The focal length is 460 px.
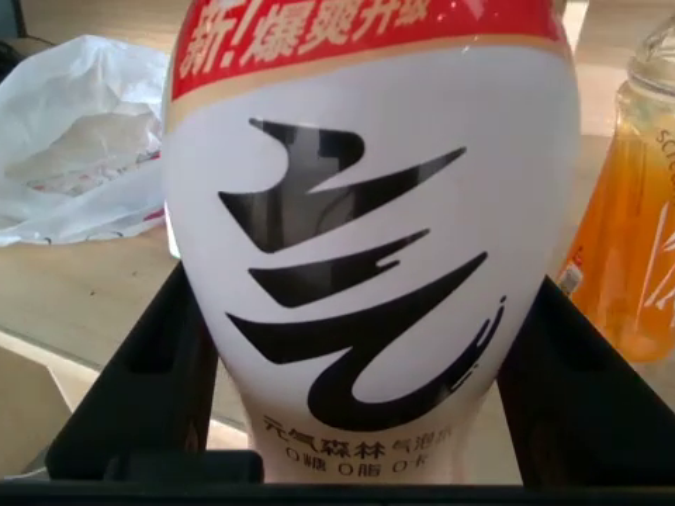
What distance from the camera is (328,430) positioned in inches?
3.31

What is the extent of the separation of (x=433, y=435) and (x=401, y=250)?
0.140 feet

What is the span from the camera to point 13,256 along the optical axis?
391 millimetres

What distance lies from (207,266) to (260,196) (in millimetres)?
18

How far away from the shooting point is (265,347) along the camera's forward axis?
7.8cm

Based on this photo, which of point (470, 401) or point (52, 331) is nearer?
point (470, 401)

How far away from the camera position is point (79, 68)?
1.751 feet

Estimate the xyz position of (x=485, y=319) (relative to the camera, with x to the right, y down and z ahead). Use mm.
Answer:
(24, 11, 78)

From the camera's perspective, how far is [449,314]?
74 mm

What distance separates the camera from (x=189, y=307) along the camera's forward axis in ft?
0.306

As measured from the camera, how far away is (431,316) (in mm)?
73

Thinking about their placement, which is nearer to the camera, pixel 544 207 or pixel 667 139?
pixel 544 207

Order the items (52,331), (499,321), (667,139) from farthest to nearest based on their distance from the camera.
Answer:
(52,331) > (667,139) > (499,321)

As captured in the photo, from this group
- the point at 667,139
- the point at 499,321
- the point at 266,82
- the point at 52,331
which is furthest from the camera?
the point at 52,331

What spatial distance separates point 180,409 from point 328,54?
57 millimetres

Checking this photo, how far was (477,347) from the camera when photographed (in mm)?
80

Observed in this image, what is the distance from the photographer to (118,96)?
0.578 meters

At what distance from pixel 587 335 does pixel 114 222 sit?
0.386m

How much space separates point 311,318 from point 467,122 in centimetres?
3.6

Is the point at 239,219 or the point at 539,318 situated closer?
the point at 239,219

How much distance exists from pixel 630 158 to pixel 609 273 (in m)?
0.059

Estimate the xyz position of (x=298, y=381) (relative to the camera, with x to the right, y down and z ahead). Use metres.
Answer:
(-0.007, 0.022, 0.079)

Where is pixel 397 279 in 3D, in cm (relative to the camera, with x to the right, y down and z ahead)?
(0.8, 0.4, 6.8)
